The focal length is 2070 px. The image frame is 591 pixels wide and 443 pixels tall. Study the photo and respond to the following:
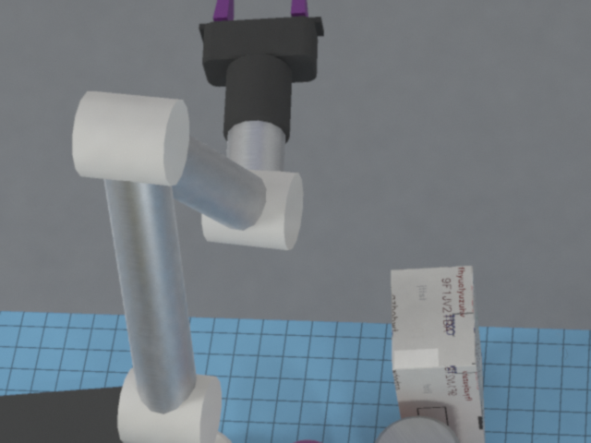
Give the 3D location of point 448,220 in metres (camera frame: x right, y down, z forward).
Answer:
(0.212, -0.002, 2.882)

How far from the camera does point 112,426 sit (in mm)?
1854

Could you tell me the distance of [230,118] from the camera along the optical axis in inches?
68.53

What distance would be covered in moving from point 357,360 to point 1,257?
1174 millimetres

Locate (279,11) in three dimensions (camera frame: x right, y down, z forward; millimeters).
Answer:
(-24, -318, 3138)

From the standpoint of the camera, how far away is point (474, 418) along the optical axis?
68.75 inches

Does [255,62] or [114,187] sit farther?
[255,62]

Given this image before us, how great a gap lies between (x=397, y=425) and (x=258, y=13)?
152.5cm

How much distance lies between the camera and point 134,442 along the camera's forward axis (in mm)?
1702

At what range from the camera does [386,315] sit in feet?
9.208

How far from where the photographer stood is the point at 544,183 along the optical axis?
289.7 cm

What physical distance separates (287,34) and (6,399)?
0.425 m

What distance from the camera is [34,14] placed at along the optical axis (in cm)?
319.8

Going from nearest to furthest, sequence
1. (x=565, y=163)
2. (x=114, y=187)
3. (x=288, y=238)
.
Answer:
(x=114, y=187), (x=288, y=238), (x=565, y=163)

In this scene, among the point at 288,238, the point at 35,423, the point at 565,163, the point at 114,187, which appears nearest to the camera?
the point at 114,187

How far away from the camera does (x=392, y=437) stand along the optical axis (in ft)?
5.565

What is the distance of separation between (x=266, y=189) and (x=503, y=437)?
32.1 centimetres

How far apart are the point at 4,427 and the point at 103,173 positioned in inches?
17.00

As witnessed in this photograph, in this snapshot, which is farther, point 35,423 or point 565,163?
point 565,163

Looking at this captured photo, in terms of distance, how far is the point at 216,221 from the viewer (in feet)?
5.477

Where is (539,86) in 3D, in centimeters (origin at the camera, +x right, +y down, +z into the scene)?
(35.3, -19.5, 299.4)

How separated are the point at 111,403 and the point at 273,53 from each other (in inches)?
14.00

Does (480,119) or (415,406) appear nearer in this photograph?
(415,406)
